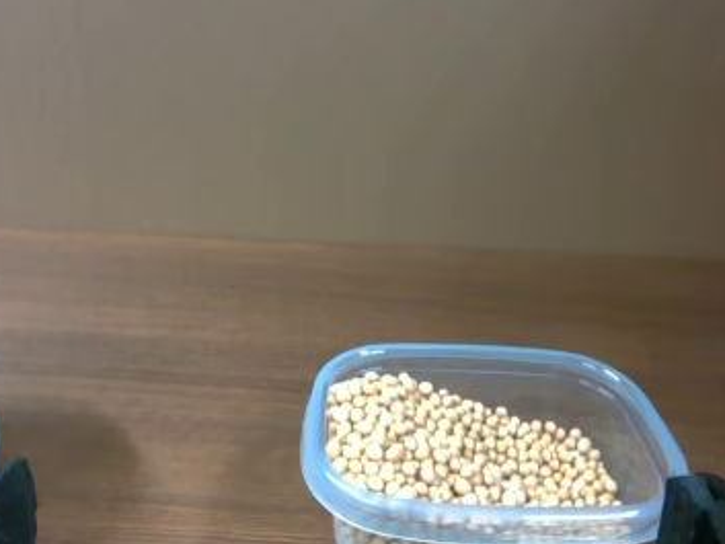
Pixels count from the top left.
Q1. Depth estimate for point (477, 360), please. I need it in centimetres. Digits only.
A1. 34.4

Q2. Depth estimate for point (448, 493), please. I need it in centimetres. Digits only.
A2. 27.7

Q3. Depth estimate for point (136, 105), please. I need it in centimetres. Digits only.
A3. 57.9

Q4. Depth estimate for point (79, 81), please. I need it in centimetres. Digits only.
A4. 56.8

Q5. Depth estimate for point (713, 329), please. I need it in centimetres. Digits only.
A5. 52.8

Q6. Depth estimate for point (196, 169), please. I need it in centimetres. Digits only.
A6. 60.6

